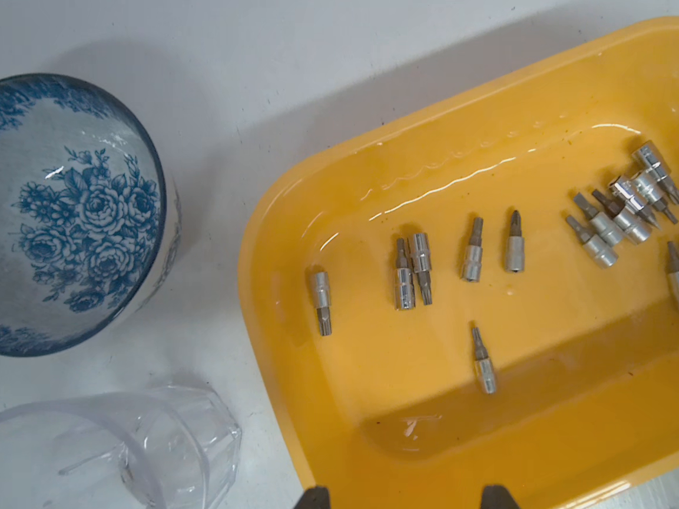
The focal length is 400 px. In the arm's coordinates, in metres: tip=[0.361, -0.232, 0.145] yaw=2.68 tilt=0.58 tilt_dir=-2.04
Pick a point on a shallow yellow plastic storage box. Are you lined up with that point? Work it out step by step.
Shallow yellow plastic storage box: at (632, 383)
Going straight down, the gripper lands at: (368, 385)
Offset right in the picture ~ 0.140 m
Offset up in the picture ~ 0.002 m
Picture right, in the arm's axes = (cos(yaw), sin(yaw)) = (cos(2.68), sin(2.68)) = (-0.895, 0.445)
Picture up, in the arm's axes = (-sin(yaw), cos(yaw)) = (-0.445, -0.895)
Move = offset right * picture right + offset up * picture up = 0.140 * (-0.895, 0.445) + 0.002 * (-0.445, -0.895) = (-0.126, 0.061) m
Target = tip + move = (0.361, -0.232) + (-0.126, 0.061) = (0.235, -0.171) m
Distance to move = sqrt((-0.126)**2 + 0.061**2) = 0.140 m
Lined up (within 0.02 m)? 0.140 >= 0.02, so no
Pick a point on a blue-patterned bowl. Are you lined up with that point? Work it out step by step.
Blue-patterned bowl: at (39, 212)
Going straight down, the gripper lands at: (368, 385)
Offset right in the picture ~ -0.174 m
Offset up in the picture ~ 0.089 m
Picture right, in the arm's axes = (cos(yaw), sin(yaw)) = (cos(2.68), sin(2.68)) = (-0.895, 0.445)
Picture up, in the arm's axes = (-sin(yaw), cos(yaw)) = (-0.445, -0.895)
Move = offset right * picture right + offset up * picture up = -0.174 * (-0.895, 0.445) + 0.089 * (-0.445, -0.895) = (0.116, -0.157) m
Target = tip + move = (0.361, -0.232) + (0.116, -0.157) = (0.477, -0.389) m
Distance to move = sqrt(0.116**2 + (-0.157)**2) = 0.195 m
Lined up (within 0.02 m)? 0.195 >= 0.02, so no
